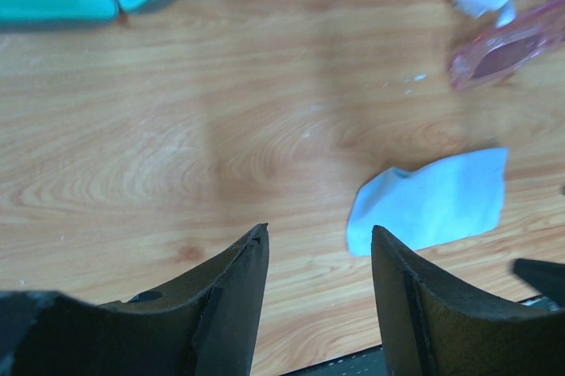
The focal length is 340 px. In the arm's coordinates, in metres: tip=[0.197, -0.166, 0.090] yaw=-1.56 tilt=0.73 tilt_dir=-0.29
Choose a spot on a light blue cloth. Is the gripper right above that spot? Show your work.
Light blue cloth: at (437, 204)
Going straight down, the gripper lands at: (286, 191)
Offset right in the image ≈ 0.118 m
Offset up in the image ≈ -0.014 m
Image right, in the arm's axes = (cos(yaw), sin(yaw)) = (cos(-1.56), sin(-1.56)) = (0.011, -1.000)
Image up, in the arm's axes = (-sin(yaw), cos(yaw)) = (1.000, 0.011)
Move = offset right × image right + offset up × image up = 0.118 × (0.011, -1.000) + (-0.014) × (1.000, 0.011) = (-0.013, -0.118) m
Target = tip + move = (0.197, -0.166) + (-0.013, -0.118) = (0.184, -0.284) m
Distance to move = √((-0.013)² + (-0.118)²) = 0.119 m
Lined up (within 0.02 m)? 0.119 ≥ 0.02, so no
